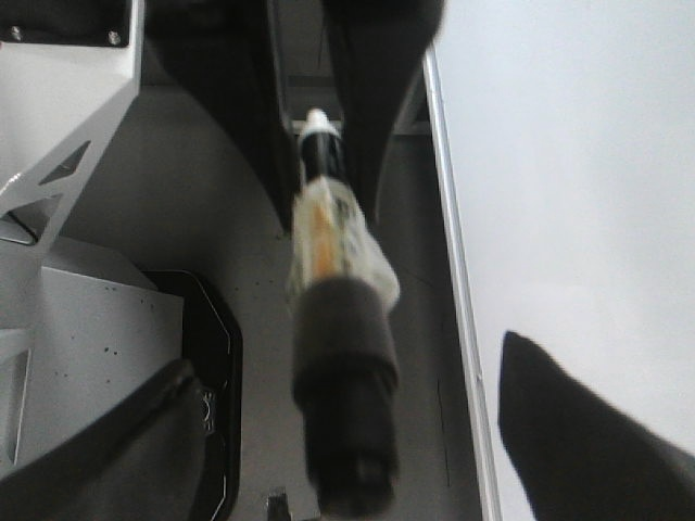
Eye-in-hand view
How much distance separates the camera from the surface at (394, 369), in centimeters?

9.7 centimeters.

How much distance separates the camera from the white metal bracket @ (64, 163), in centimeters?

44.4 centimeters.

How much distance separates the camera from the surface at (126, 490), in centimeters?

7.8 centimeters.

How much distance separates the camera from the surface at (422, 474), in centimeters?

105.1 centimeters.

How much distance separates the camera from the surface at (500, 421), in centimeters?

11.7 centimeters.

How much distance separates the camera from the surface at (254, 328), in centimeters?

111.3 centimeters.

